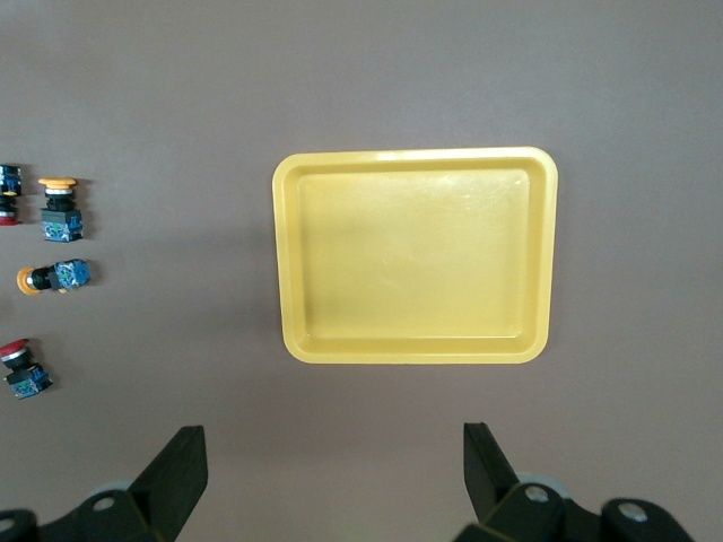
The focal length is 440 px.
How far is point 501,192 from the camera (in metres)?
0.53

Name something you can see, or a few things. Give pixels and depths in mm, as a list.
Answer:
- yellow tray [416,254]: 553 mm

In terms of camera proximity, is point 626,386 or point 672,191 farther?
point 626,386

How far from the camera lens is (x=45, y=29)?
53.0 cm

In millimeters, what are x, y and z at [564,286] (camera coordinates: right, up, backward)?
(251, -17, -547)

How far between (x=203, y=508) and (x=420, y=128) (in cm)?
63.2

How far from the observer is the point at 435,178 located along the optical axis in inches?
20.94

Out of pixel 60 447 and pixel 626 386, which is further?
pixel 60 447

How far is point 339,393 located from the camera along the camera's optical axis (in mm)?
602

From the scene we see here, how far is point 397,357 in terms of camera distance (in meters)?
0.56

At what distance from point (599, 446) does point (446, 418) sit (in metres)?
0.21

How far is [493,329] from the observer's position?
0.57m

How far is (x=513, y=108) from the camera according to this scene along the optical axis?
1.665ft

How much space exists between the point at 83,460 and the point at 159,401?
0.554 ft

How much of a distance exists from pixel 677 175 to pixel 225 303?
581 millimetres

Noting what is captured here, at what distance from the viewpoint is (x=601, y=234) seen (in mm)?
529

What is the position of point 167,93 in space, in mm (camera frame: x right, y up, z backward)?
(-242, 222, -535)

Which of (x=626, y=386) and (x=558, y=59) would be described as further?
(x=626, y=386)
